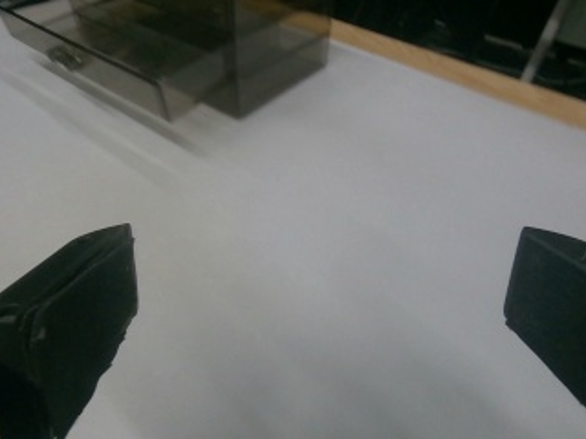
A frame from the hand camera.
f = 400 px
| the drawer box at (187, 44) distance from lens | 322 millimeters |
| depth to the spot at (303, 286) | 226 millimeters |
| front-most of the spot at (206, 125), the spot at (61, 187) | the spot at (61, 187) |
